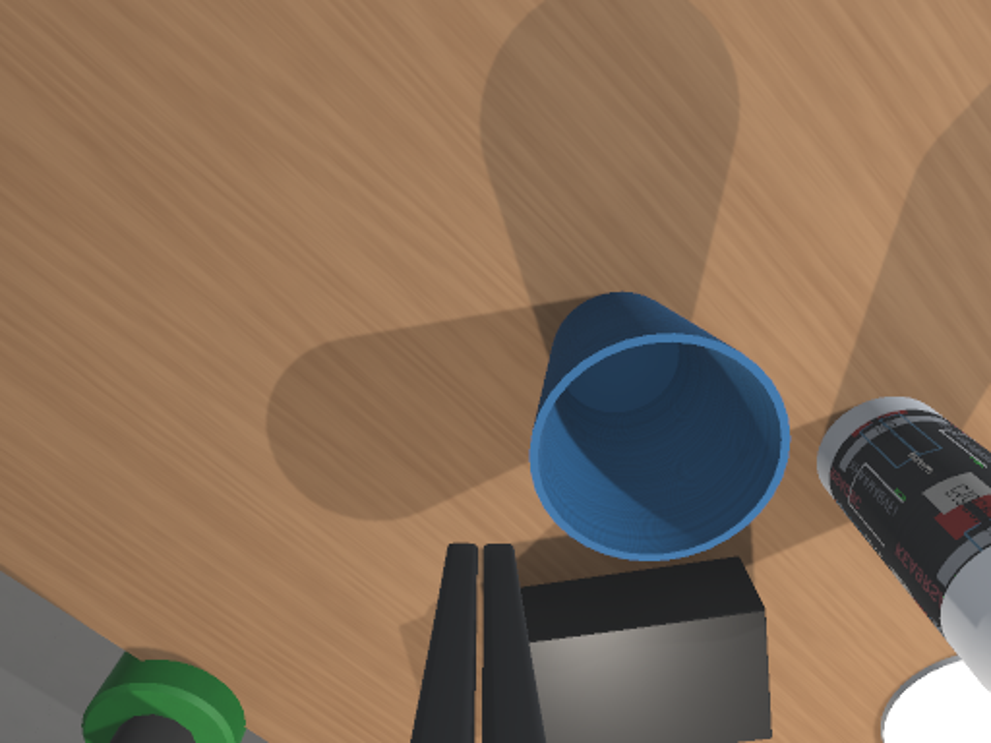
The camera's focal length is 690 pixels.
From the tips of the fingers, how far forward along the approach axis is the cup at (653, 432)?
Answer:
Around 18.2 centimeters to go.
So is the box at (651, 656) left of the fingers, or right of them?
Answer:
Going by the photo, right.
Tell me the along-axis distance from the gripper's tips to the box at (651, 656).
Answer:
Approx. 17.1 centimeters.
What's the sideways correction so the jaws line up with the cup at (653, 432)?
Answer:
Close to 7.7 centimeters right.
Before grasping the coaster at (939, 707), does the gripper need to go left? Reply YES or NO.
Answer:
NO
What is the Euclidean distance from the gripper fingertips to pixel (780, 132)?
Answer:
I'd put it at 24.6 centimeters.
